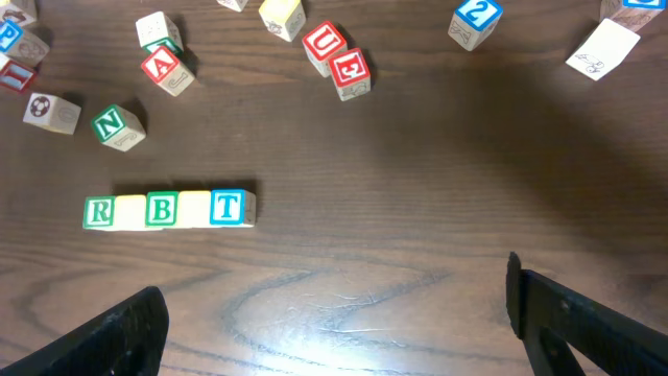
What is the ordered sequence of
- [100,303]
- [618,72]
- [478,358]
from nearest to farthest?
[478,358]
[618,72]
[100,303]

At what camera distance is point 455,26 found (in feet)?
0.985

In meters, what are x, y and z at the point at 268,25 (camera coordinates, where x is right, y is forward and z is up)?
(-0.060, 0.328, 0.156)

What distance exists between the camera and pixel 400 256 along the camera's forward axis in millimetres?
289

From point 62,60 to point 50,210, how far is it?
0.167 m

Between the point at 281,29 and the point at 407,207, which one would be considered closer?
the point at 407,207

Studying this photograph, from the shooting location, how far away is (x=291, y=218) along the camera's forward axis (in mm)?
307

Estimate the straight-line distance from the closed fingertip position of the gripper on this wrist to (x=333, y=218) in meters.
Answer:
0.207

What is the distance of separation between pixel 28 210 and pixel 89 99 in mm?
129

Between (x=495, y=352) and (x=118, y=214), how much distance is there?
0.336m

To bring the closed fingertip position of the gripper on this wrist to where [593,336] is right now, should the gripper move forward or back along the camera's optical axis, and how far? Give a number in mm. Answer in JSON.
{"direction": "back", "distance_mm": 28}

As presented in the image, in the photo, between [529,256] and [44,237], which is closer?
[529,256]

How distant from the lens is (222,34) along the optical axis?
1.143 feet

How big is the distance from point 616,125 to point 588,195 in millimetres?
66

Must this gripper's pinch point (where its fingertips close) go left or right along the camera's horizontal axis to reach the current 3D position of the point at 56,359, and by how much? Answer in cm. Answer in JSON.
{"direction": "left", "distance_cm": 4.8}

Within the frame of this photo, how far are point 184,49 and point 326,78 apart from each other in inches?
6.13

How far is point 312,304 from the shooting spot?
29.1 cm

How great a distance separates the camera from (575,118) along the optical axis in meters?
0.289

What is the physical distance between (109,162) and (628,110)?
482 mm

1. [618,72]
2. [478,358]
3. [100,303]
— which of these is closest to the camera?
[478,358]

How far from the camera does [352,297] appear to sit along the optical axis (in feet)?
0.945

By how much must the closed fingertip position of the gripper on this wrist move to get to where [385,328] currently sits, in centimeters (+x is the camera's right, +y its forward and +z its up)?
(4.6, 18.6, -8.3)

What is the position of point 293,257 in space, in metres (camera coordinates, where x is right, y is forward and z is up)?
(-0.033, 0.300, -0.063)

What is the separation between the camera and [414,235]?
29.0cm

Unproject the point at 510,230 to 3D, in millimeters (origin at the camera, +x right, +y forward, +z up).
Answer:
(150, 281, -36)

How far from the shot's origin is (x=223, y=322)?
11.76 inches

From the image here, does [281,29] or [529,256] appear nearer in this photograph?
[529,256]
